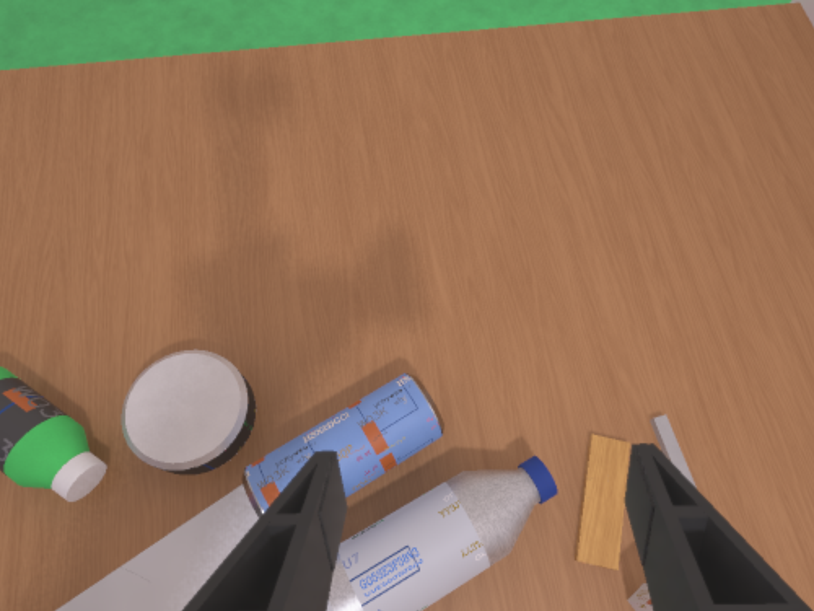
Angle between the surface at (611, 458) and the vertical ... 90 degrees
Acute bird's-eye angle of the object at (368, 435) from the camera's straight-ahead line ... 59 degrees
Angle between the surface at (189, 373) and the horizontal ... 0 degrees
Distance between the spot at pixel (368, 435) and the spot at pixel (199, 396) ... 12.6 cm
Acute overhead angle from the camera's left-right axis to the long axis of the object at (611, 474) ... 76 degrees
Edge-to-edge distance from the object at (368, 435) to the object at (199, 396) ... 1.9 cm
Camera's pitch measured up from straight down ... 22 degrees
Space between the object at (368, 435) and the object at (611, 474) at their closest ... 11.3 cm
